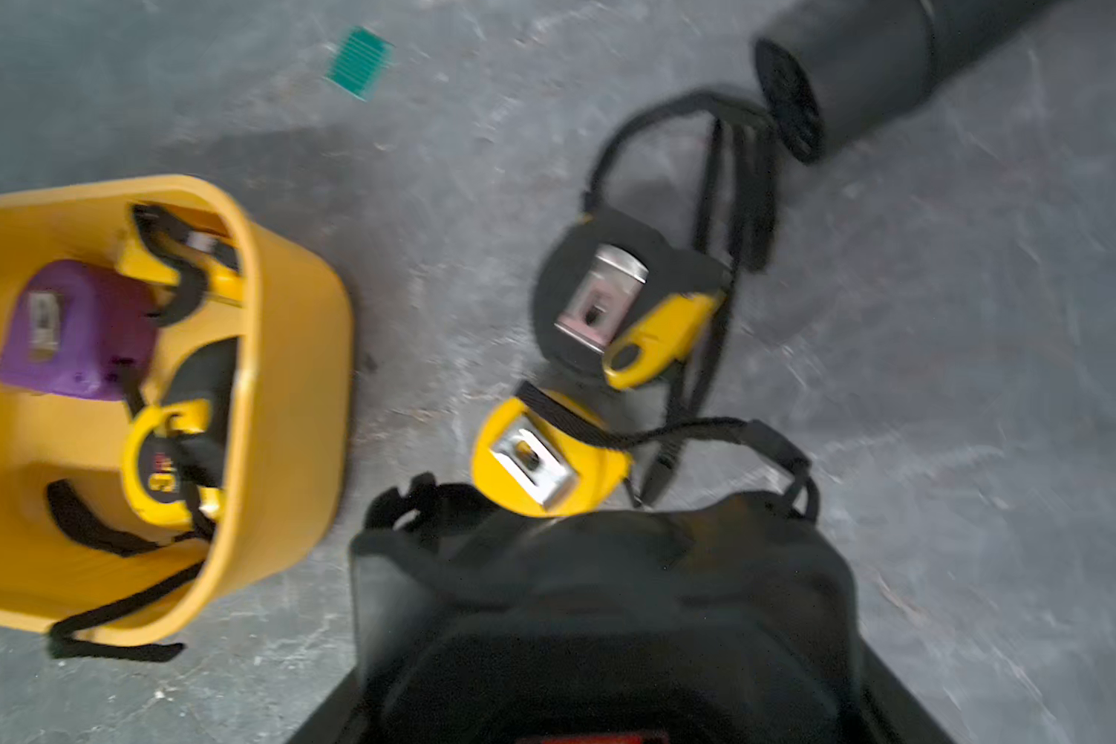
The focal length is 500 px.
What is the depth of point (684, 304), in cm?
17.7
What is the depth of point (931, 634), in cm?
17.5
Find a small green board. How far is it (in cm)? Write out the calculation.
Position in the image: (362, 60)
Edge pixels: (344, 88), (376, 36)
Size in the image = √((376 − 344)² + (88 − 36)²) = 61 px
Actual size ≈ 3.0 cm
Depth = focal length × actual size / size in the image = 500 × 3.0 / 61 = 24.6 cm
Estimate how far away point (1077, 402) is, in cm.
17.2
